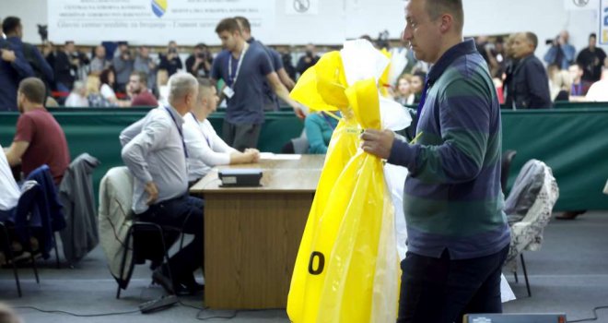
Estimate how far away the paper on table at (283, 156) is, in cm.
652.0
